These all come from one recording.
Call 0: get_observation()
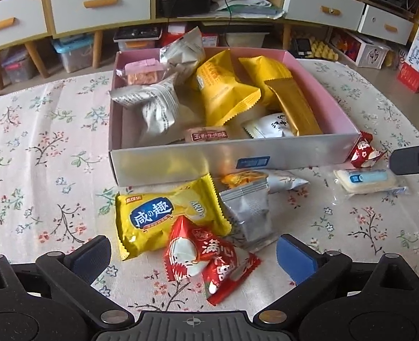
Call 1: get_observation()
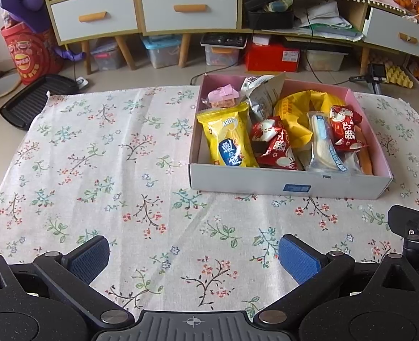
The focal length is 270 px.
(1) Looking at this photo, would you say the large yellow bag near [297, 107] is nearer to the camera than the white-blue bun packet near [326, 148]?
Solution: No.
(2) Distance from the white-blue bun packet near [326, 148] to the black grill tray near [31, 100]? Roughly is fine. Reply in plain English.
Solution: The distance separating the black grill tray near [31, 100] and the white-blue bun packet near [326, 148] is roughly 1193 millimeters.
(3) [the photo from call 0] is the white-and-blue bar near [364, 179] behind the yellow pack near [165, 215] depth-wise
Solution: Yes.
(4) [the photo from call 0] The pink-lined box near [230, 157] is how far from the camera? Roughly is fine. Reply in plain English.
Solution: The camera sees the pink-lined box near [230, 157] at a depth of 230 millimeters.
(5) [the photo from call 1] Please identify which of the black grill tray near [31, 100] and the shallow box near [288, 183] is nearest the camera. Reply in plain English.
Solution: Out of the black grill tray near [31, 100] and the shallow box near [288, 183], closest to the camera is the shallow box.
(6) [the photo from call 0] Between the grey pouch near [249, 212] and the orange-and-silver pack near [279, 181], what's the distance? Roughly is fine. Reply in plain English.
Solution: Measured in 3D, the distance from the grey pouch near [249, 212] to the orange-and-silver pack near [279, 181] is 43 millimeters.
